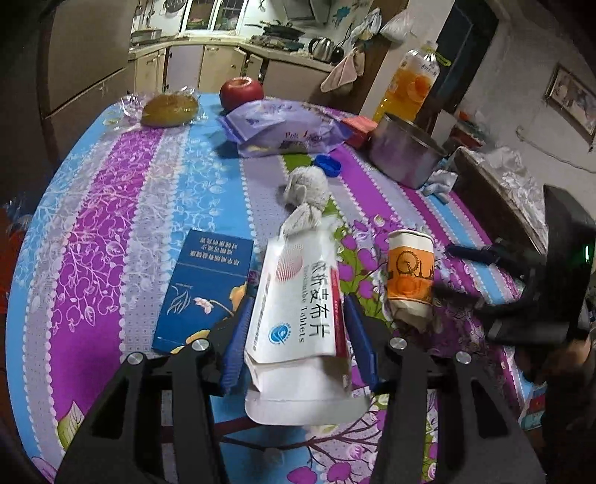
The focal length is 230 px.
(1) is there a white box here
Solution: Yes.
(2) Estimate how far from the lens the spot at pixel 283,210 is. In mm, please.
Solution: Approx. 226 mm.
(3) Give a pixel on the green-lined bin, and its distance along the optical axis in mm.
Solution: No green-lined bin in this image.
(4) Give me the range from the camera to the spot at pixel 163,368. In mm, please.
Solution: Approx. 61 mm.
(5) Can you tell how far the table at 111,208 is from the camera? In mm, please.
Solution: Approx. 163 mm.
